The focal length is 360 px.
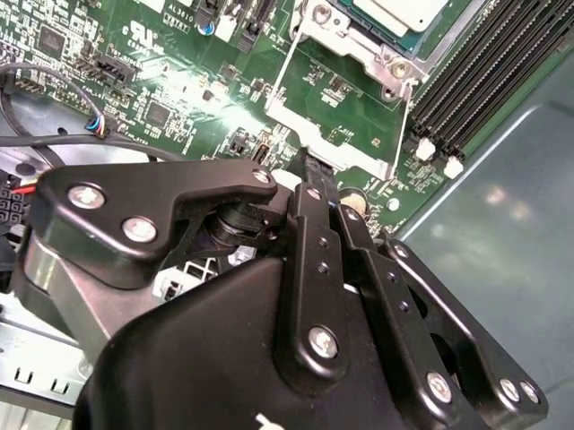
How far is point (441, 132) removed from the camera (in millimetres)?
192

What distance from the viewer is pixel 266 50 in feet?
0.572

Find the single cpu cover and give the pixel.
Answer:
(322, 148)

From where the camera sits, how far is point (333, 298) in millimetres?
79

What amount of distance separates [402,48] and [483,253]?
0.347ft

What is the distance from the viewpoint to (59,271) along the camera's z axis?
0.069 m

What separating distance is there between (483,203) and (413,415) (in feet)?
0.480

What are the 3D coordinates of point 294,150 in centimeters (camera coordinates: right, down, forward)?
(0.6, -3.6, 20.4)

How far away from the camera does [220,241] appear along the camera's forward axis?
0.371 feet

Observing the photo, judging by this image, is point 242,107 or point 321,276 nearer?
point 321,276

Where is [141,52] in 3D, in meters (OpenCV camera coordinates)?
(-0.072, -0.080, 0.176)

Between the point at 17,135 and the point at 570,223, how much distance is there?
267mm

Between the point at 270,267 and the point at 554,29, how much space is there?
0.182 meters

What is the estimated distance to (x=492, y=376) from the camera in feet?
0.292

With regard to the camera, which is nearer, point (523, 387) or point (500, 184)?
point (523, 387)

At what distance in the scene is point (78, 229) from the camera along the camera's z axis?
64 mm

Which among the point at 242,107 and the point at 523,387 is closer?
the point at 523,387

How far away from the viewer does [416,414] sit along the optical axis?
2.58 inches
